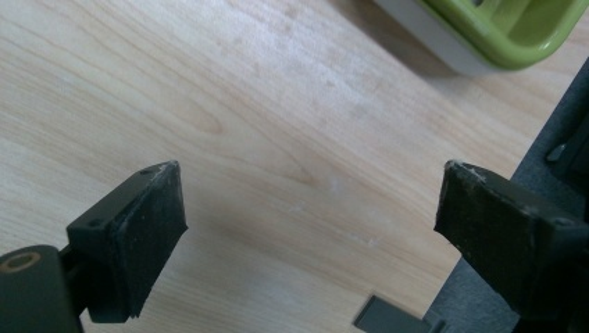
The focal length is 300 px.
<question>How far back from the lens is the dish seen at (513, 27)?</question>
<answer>The dish seen at (513, 27) sits about 13.1 cm away.</answer>
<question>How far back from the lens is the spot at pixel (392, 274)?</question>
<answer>The spot at pixel (392, 274) sits about 16.4 cm away.</answer>
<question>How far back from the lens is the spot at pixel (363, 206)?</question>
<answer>The spot at pixel (363, 206) sits about 15.3 cm away.</answer>
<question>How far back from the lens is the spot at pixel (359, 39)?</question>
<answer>The spot at pixel (359, 39) sits about 13.6 cm away.</answer>
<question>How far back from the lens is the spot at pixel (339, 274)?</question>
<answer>The spot at pixel (339, 274) sits about 15.8 cm away.</answer>
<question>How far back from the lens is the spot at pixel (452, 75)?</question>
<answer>The spot at pixel (452, 75) sits about 14.8 cm away.</answer>
